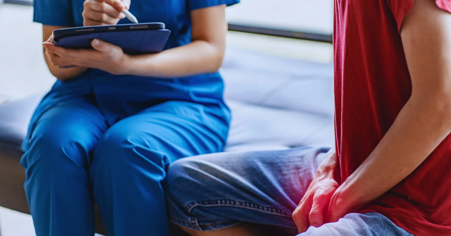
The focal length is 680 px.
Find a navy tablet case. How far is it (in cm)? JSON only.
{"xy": [117, 38], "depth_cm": 145.4}
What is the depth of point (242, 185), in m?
1.408
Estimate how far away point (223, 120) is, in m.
1.719
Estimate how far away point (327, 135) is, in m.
1.777
